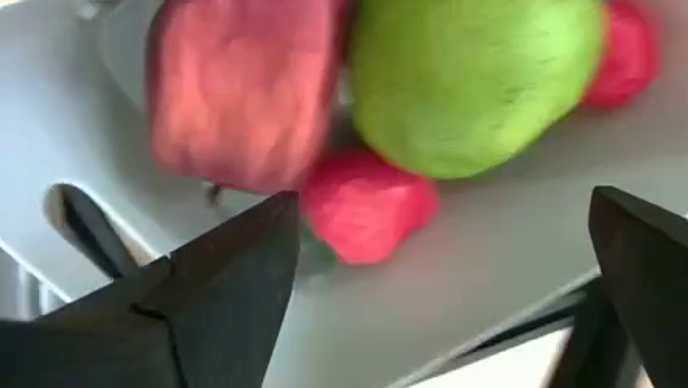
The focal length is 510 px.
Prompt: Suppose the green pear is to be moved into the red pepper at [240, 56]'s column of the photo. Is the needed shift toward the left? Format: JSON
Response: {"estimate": "yes"}

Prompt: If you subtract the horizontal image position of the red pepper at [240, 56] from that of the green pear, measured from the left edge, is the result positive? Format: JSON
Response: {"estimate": "yes"}

